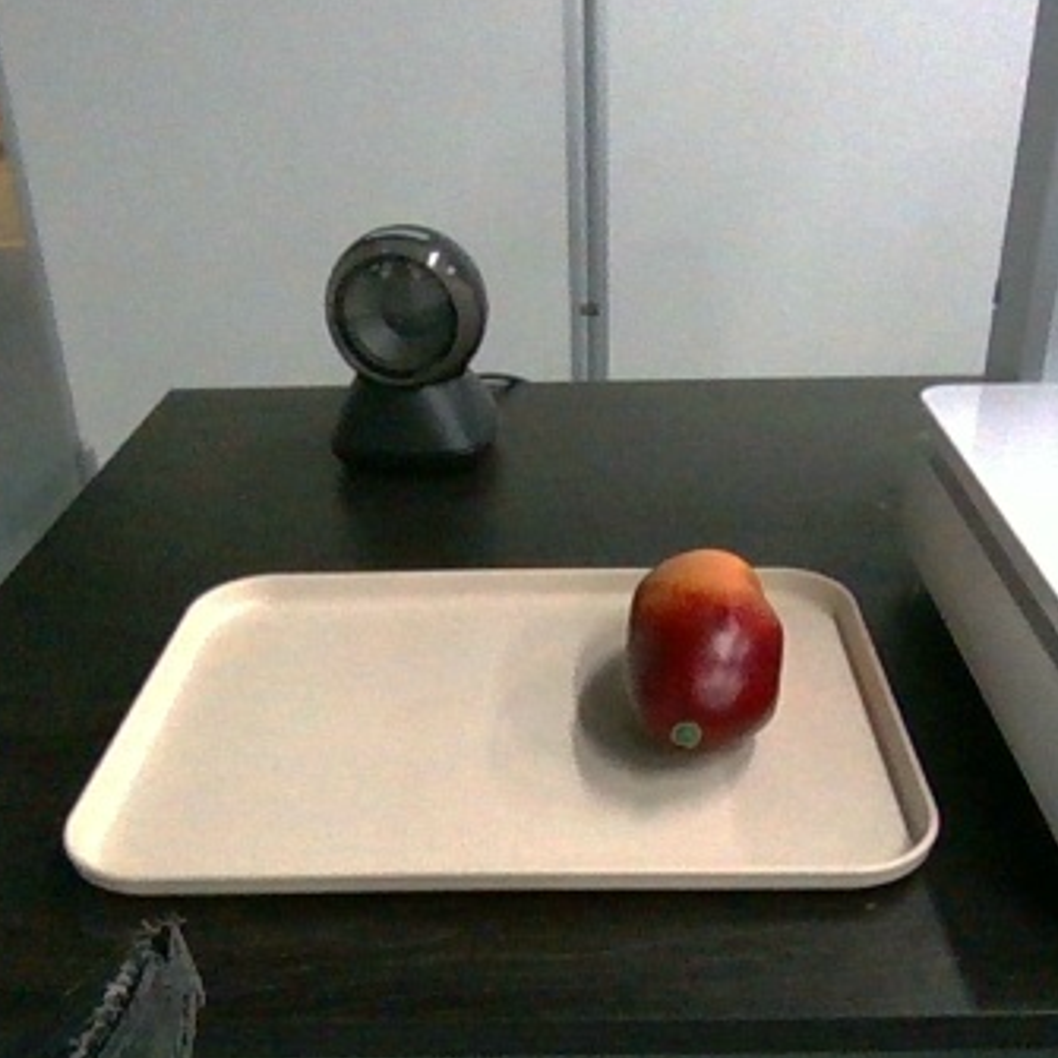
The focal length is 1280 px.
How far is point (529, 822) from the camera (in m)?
0.461
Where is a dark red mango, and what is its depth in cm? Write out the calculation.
Location: (709, 649)
Opposite edges: (626, 649), (781, 649)
Size in pixels = 781 − 626 = 155 px
Physical size ≈ 5.8 cm
Distance from the camera = focal length × physical size ÷ size in pixels = 1280 × 5.8 ÷ 155 = 47.9 cm
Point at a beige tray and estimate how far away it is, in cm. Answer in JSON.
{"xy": [374, 756], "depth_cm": 50.0}
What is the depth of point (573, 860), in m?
0.443
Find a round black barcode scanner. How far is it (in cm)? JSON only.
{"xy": [408, 339], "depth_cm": 72.8}
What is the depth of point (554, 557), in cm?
64.8
